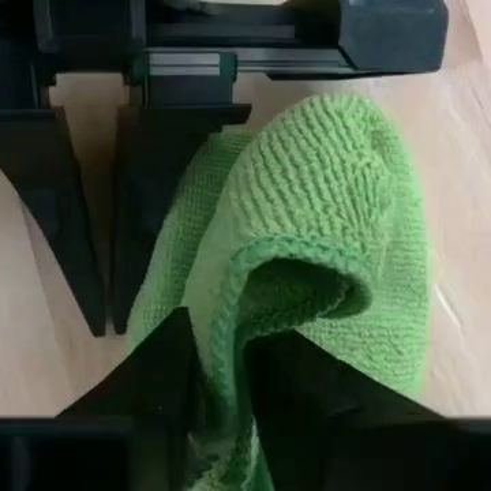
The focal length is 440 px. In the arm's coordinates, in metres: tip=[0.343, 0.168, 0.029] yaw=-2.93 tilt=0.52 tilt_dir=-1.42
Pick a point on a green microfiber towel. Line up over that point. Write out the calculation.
Green microfiber towel: at (336, 205)
Going straight down, the gripper lands at: (227, 323)
Error right in the image: about 0.018 m
Error up in the image: about 0.023 m
Image right, in the arm's axes = (cos(yaw), sin(yaw)) = (cos(-2.93), sin(-2.93)) = (-0.978, -0.210)
Image up, in the arm's axes = (-sin(yaw), cos(yaw)) = (0.210, -0.978)
Move = error right * image right + error up * image up = 0.018 * (-0.978, -0.210) + 0.023 * (0.210, -0.978) = (-0.013, -0.026) m
Target = tip + move = (0.343, 0.168) + (-0.013, -0.026) = (0.330, 0.142) m
Distance to move = sqrt((-0.013)^2 + (-0.026)^2) = 0.029 m
Already lined up (within 0.02 m)? 0.029 >= 0.02, so no
